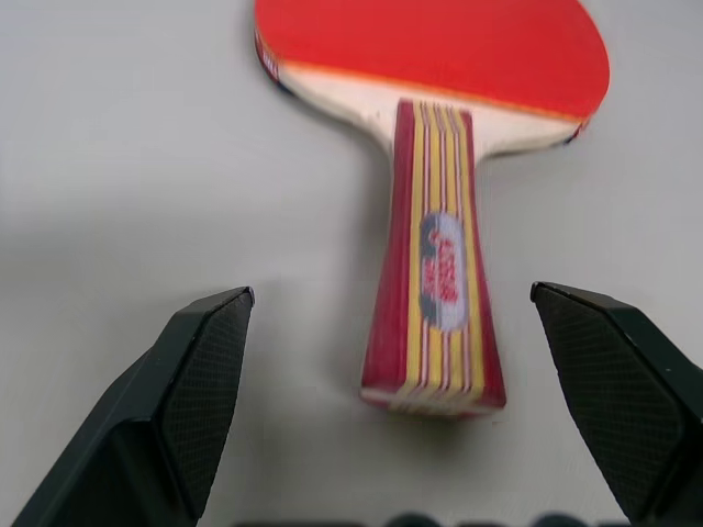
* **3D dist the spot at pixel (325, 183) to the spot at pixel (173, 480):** 11 cm
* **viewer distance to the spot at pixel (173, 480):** 6 cm
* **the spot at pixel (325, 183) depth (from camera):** 15 cm
